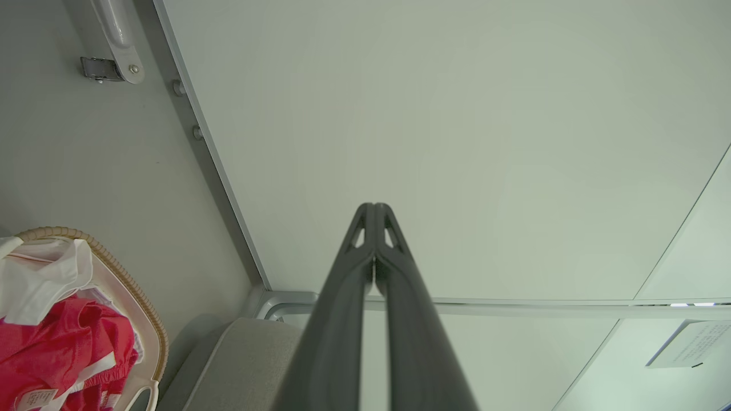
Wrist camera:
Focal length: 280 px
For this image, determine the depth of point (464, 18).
The camera sees point (464, 18) at a depth of 464 mm.
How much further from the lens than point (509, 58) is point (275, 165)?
The depth of point (275, 165) minus the depth of point (509, 58) comes out to 174 mm.
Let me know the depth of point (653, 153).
Measured from the camera, point (653, 153) is 532 mm away.
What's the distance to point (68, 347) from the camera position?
Point (68, 347) lies at roughly 288 mm from the camera.
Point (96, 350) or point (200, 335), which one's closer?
Comparing point (200, 335) with point (96, 350), the nearer to the camera is point (96, 350).
